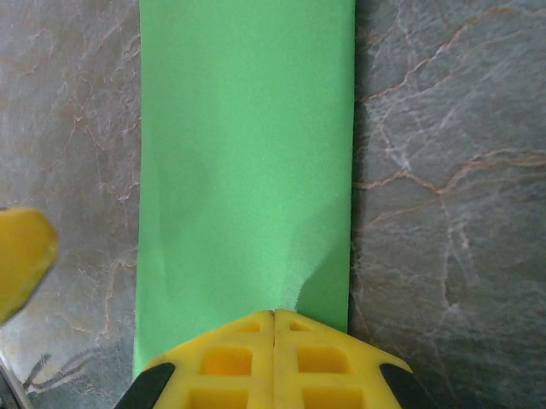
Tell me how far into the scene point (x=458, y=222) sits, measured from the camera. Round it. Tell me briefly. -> The depth of point (x=458, y=222) is 6 cm.
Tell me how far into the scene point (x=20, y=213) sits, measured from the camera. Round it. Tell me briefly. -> The depth of point (x=20, y=213) is 14 cm.
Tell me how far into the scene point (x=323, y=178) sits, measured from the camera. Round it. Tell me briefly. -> The depth of point (x=323, y=178) is 8 cm.
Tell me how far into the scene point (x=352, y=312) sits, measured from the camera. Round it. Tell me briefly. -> The depth of point (x=352, y=312) is 8 cm.
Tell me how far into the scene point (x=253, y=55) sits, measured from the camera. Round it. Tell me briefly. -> The depth of point (x=253, y=55) is 10 cm.
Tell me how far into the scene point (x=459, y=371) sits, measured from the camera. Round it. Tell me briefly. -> The depth of point (x=459, y=371) is 7 cm.
